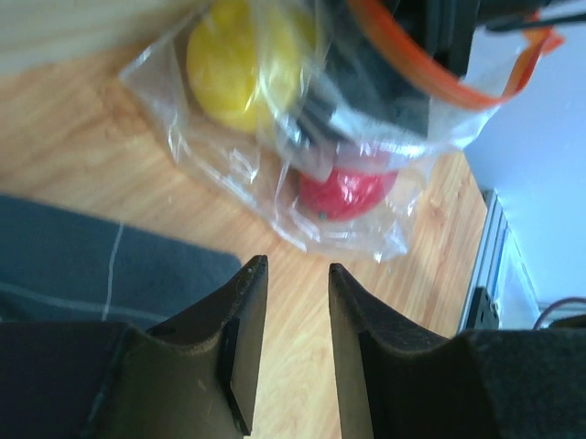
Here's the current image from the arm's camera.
| the surface at (1, 105) camera depth | 6 inches |
| the surface at (372, 251) vs the surface at (313, 357) farther | the surface at (372, 251) |
| the surface at (359, 266) distance from lens | 12 inches |
